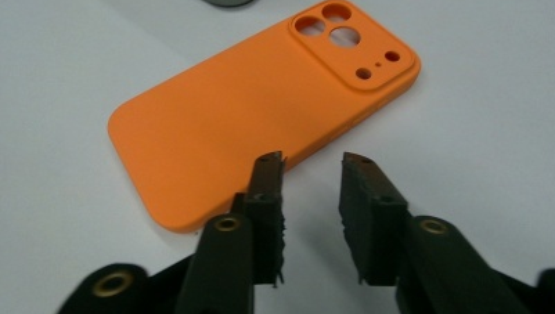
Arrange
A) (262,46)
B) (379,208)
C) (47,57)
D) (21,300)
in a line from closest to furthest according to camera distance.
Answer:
(379,208), (21,300), (262,46), (47,57)

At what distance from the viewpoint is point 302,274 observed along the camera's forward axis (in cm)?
11.8

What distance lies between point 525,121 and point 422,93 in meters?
0.050

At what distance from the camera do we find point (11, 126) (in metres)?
0.158

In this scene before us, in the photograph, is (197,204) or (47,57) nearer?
(197,204)

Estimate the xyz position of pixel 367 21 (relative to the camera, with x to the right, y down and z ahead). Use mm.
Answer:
(50, -75, 165)

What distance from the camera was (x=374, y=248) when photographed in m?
0.073

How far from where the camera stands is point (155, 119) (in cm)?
14.3

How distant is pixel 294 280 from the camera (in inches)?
4.62

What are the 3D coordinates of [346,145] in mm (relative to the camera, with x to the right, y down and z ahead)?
(33, -5, 143)

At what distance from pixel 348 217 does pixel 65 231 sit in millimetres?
121

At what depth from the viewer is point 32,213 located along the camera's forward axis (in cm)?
13.6

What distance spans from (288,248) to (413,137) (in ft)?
0.261

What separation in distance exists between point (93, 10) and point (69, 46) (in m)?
0.033

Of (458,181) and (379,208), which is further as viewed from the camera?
(458,181)

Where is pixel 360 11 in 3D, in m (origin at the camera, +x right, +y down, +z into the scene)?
(0.047, -0.082, 0.168)

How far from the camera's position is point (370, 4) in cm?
18.9

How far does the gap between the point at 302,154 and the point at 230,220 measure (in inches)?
2.69

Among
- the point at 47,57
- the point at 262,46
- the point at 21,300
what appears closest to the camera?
the point at 21,300

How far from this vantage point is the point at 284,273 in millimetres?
119

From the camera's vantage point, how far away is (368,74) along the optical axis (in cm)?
15.0

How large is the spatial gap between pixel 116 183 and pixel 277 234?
0.099 m
